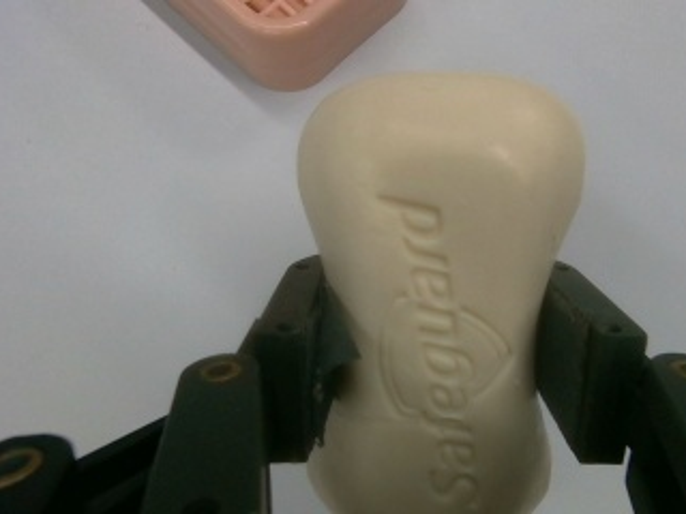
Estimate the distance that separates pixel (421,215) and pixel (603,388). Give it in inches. approx 1.6 inches
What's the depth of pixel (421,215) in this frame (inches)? 3.1 inches, roughly.
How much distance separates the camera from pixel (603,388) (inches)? Somewhere near 2.8 inches.
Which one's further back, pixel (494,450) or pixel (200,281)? Pixel (200,281) sits farther back.
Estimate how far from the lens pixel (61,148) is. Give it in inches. Estimated at 7.6 inches.
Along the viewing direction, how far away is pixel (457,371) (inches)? Maybe 3.1 inches.
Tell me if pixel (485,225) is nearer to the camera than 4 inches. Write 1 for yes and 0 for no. 1
